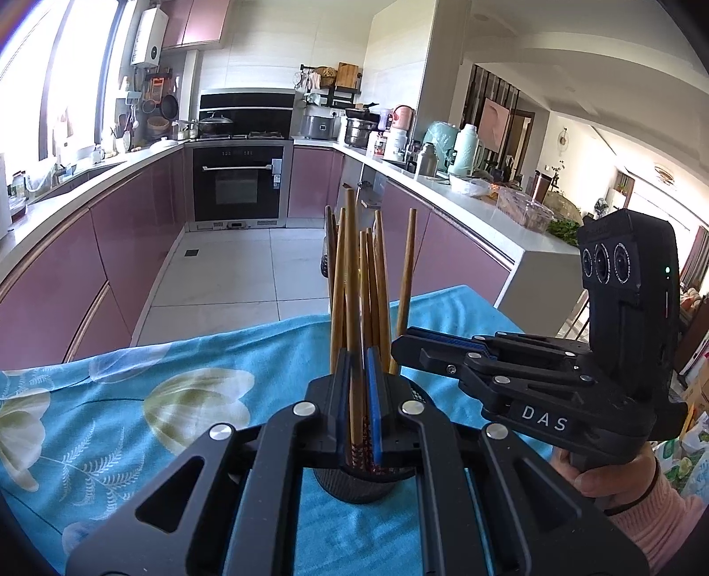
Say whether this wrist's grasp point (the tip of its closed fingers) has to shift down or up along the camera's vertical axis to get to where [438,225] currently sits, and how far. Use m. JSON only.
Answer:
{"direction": "up", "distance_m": 0.244}

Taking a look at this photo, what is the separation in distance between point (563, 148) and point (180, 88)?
521.8cm

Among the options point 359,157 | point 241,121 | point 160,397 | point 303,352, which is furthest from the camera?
point 241,121

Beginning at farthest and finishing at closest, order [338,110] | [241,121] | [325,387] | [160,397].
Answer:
[338,110], [241,121], [160,397], [325,387]

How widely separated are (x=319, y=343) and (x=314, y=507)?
0.642 feet

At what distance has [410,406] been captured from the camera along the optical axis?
0.250 feet

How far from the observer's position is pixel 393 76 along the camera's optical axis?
1572 millimetres

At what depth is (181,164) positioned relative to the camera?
5.294 ft

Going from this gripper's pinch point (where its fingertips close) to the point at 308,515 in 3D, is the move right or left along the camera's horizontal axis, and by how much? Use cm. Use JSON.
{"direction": "left", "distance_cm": 4.0}

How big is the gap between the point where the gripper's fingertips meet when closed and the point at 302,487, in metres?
0.156

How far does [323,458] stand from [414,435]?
26 millimetres

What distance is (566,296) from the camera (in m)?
0.797

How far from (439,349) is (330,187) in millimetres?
2229

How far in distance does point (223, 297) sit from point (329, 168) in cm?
134.5

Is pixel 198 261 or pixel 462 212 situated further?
pixel 198 261

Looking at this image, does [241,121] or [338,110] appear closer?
[241,121]

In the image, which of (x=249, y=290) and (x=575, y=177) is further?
(x=575, y=177)

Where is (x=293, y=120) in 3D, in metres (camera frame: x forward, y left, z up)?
(2.133, 0.583, 1.514)

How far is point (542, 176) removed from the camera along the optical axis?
2.930 ft

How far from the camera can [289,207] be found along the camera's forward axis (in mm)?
2194

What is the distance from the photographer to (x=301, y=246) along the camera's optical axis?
6.750ft

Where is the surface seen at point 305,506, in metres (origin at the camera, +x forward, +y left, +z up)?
(0.170, 0.043, -0.185)

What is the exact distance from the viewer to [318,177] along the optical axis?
2.120 metres

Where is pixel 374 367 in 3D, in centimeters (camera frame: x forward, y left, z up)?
(10.1, -0.7, -3.1)

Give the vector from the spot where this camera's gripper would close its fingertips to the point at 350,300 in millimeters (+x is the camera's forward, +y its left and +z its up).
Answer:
(1, 3, 27)

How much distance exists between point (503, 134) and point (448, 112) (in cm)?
232.7

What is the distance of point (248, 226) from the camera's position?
216.4cm
